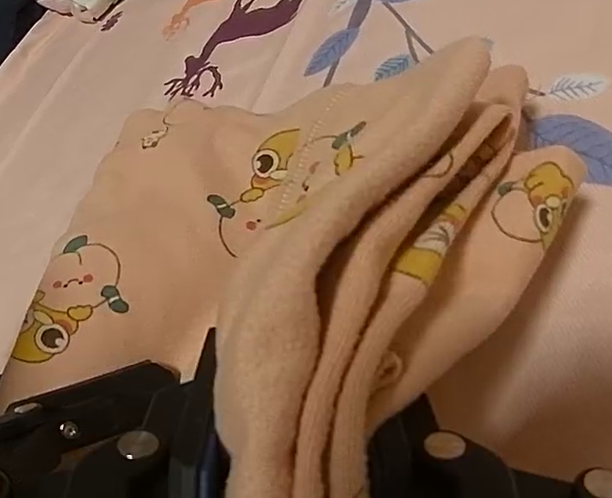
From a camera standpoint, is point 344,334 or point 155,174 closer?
point 344,334

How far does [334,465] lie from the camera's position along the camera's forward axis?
0.08m

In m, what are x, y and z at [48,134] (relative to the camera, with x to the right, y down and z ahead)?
(-0.190, -0.083, 0.351)

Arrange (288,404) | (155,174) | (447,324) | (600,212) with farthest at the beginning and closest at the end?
(155,174) > (600,212) > (447,324) > (288,404)

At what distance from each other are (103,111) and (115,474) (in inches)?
11.85

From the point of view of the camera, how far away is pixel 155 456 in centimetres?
7.8

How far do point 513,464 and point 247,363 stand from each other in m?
0.07

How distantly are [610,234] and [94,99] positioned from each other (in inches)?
13.04

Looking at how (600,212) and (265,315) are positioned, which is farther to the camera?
(600,212)

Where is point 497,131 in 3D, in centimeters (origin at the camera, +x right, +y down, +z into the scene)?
(4.7, -2.8, 12.1)

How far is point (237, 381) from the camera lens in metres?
0.09

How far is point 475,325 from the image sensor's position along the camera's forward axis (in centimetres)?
10.7

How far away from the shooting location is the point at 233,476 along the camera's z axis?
0.08 meters

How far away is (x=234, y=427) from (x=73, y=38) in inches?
18.98

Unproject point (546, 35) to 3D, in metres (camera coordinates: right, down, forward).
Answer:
(0.095, -0.081, 0.179)

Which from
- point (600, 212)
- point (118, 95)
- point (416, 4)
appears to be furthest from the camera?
point (118, 95)

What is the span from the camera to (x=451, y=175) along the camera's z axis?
0.355 ft

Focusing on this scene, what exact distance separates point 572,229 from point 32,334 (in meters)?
0.17

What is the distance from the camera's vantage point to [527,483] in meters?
0.07

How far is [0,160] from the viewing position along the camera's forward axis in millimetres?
380

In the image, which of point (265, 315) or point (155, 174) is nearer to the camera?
point (265, 315)

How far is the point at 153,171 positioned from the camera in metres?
0.19

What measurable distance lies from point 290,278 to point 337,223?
14 mm
